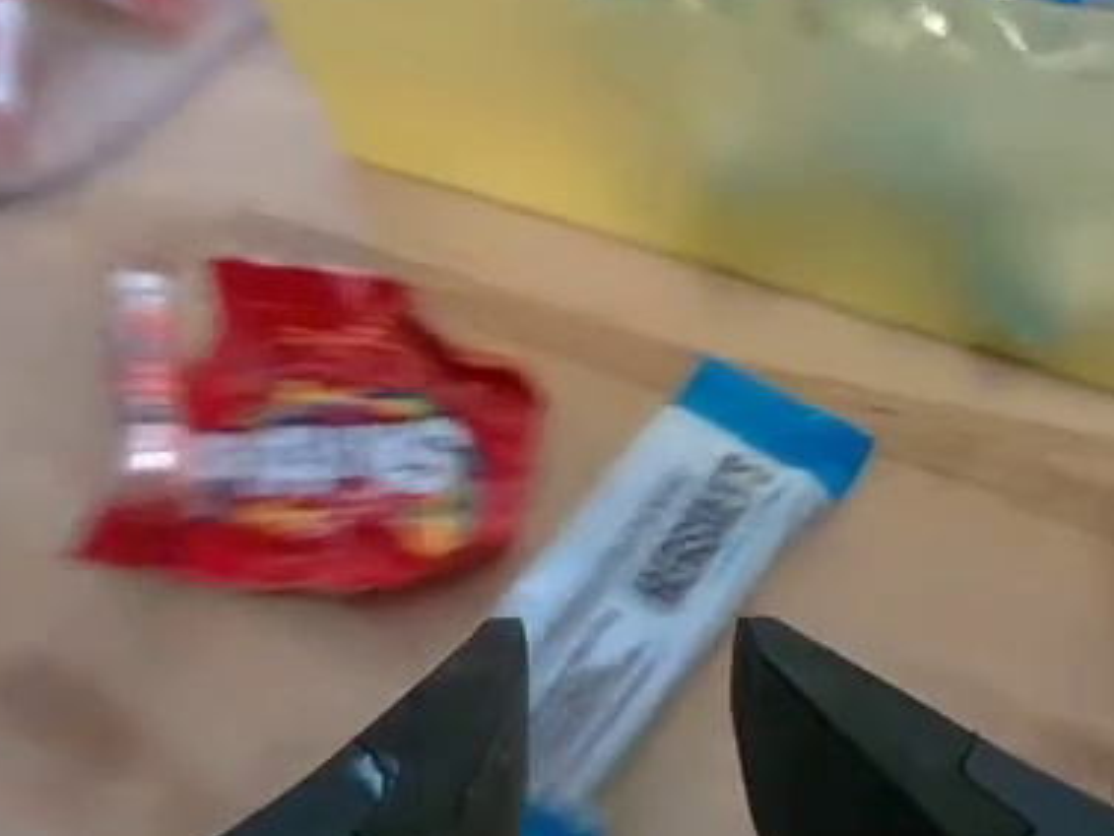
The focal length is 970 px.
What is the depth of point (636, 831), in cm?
13.6
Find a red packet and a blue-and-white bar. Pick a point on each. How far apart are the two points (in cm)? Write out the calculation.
Red packet: at (308, 441), depth ≈ 17.6 cm
Blue-and-white bar: at (642, 586), depth ≈ 14.6 cm
Difference across the image ≈ 6.3 cm
Depth difference = 17.6 - 14.6 = 3.0 cm
Straight-line distance = √(difference across the image² + depth difference²) = √(6.3² + 3.0²) = 7.0 cm
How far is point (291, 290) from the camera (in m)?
0.198
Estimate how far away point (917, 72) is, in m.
0.139
